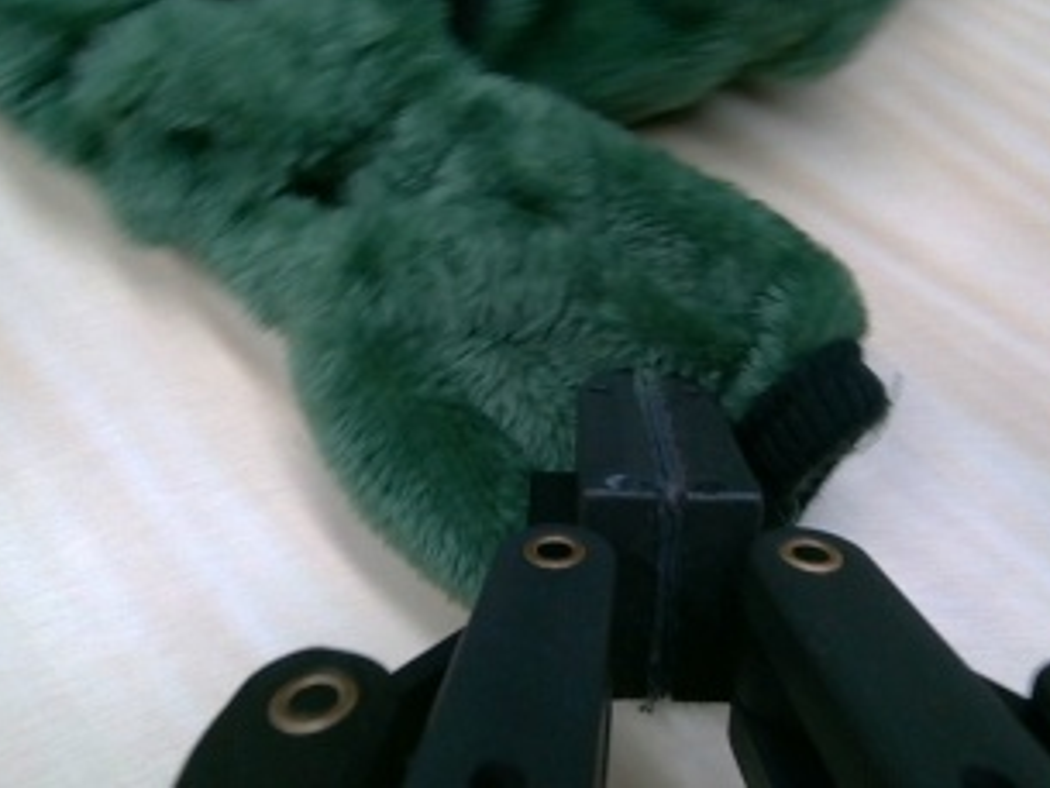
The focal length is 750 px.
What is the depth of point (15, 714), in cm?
10.4
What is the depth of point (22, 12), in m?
0.12
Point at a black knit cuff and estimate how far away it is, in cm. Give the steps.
Position in the image: (817, 411)
Endpoints: (766, 393), (841, 458)
Size in the image = sqrt((841 - 766)^2 + (458 - 393)^2) = 99 px
Physical size ≈ 1.1 cm
Depth = focal length * physical size / size in the image = 750 * 1.1 / 99 = 8.3 cm
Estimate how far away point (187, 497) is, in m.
0.12
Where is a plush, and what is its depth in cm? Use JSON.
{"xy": [490, 235], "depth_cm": 9.7}
